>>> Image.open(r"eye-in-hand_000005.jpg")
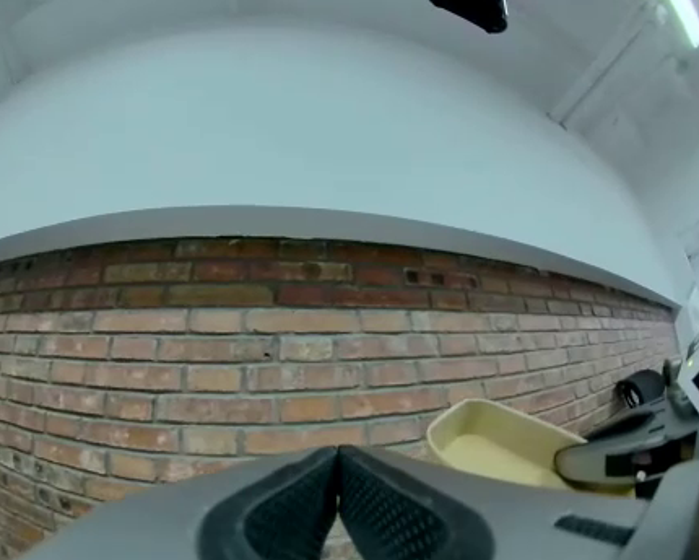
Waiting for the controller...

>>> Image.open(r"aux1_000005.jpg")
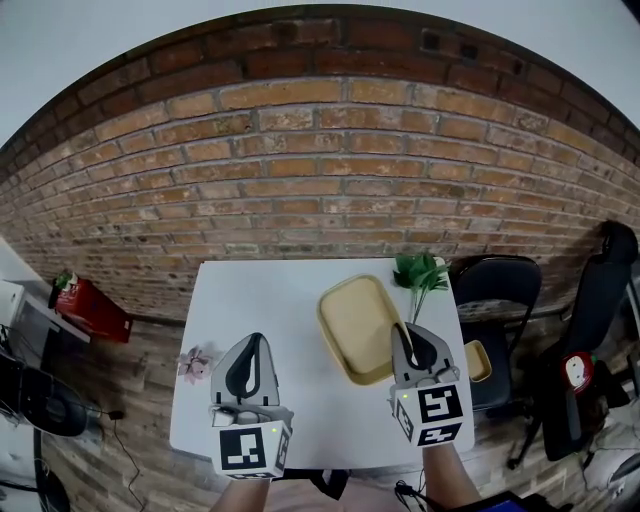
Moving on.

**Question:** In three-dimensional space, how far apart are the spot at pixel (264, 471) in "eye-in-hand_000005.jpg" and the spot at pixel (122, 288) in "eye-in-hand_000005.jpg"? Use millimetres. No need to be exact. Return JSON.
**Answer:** {"estimate_mm": 589}

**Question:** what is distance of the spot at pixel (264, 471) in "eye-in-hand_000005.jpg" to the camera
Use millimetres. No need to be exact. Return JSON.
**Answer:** {"estimate_mm": 68}

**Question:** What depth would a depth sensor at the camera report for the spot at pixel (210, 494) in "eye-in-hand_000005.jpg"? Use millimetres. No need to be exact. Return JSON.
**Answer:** {"estimate_mm": 49}

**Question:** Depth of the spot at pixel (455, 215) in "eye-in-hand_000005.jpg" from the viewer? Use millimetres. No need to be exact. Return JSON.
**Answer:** {"estimate_mm": 529}

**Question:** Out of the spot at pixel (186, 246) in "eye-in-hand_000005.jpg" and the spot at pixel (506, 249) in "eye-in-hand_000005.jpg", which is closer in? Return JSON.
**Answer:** {"estimate": "spot at pixel (186, 246) in \"eye-in-hand_000005.jpg\""}

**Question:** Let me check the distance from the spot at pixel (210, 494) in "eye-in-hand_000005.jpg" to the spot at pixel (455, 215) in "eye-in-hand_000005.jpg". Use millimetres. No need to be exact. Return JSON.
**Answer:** {"estimate_mm": 591}

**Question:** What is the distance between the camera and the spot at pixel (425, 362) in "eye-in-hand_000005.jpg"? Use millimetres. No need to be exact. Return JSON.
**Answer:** {"estimate_mm": 506}

